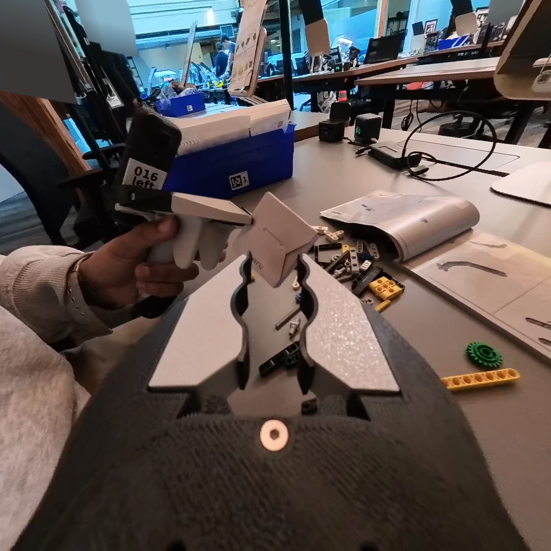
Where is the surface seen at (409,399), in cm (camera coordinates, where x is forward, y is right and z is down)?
(6.0, 3.5, 3.3)

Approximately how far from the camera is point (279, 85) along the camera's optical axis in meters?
4.01

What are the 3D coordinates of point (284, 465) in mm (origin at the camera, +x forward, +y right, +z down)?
(45, 2, 37)

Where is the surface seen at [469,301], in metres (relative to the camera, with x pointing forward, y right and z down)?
(0.219, 0.184, 0.025)

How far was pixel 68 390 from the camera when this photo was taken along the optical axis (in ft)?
0.61

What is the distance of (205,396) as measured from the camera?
0.06m

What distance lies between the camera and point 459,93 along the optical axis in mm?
1423

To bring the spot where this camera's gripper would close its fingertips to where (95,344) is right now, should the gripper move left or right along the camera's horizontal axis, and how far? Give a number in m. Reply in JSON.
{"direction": "left", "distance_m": 0.203}

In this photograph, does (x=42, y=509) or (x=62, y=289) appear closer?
(x=42, y=509)

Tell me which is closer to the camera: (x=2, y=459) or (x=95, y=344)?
(x=2, y=459)

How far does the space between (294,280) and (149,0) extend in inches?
278.67

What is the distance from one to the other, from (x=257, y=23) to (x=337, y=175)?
3.148ft

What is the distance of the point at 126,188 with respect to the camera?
7.33 inches

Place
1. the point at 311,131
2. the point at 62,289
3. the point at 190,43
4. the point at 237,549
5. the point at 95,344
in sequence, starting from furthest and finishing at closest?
the point at 190,43, the point at 311,131, the point at 95,344, the point at 62,289, the point at 237,549

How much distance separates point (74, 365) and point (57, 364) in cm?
6.1

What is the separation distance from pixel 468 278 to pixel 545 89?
0.26m

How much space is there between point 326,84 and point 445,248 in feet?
9.21

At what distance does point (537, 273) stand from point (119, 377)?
353 mm

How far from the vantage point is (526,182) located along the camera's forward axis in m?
0.37

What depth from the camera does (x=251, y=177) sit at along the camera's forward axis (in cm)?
48.5

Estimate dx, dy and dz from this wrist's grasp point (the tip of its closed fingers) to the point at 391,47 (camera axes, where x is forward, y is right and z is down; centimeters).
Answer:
(253.3, 134.5, -263.4)

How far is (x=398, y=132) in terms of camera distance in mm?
695

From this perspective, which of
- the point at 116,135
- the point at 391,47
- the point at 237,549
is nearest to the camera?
the point at 237,549

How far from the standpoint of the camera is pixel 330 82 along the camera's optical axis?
7.405ft

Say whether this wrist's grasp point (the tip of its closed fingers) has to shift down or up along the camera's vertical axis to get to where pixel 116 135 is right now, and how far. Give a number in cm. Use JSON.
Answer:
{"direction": "up", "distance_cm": 85.4}

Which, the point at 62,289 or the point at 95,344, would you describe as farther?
the point at 95,344

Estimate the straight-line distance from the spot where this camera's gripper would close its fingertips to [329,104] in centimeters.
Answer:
375.5
